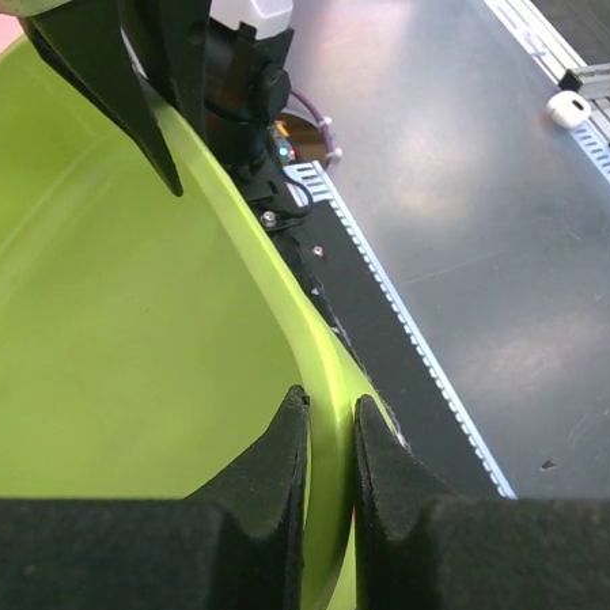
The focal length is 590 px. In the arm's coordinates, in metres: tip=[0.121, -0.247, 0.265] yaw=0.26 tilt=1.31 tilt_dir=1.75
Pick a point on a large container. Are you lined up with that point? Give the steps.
Large container: at (63, 333)
Spot straight below the gripper: (332, 404)
Error right in the picture: about -0.085 m
Error up in the picture: about 0.055 m
Picture right, in the arm's axes = (cos(yaw), sin(yaw)) = (cos(0.26), sin(0.26)) = (0.966, 0.257)
Picture up, in the arm's axes = (-sin(yaw), cos(yaw)) = (-0.257, 0.966)
Move = error right * picture right + error up * picture up = -0.085 * (0.966, 0.257) + 0.055 * (-0.257, 0.966) = (-0.096, 0.031) m
New position = tip + move = (0.121, -0.247) + (-0.096, 0.031) = (0.025, -0.216) m
Length of the move = sqrt((-0.096)^2 + 0.031^2) = 0.101 m
Lined up (within 0.02 m)? 0.101 >= 0.02, so no
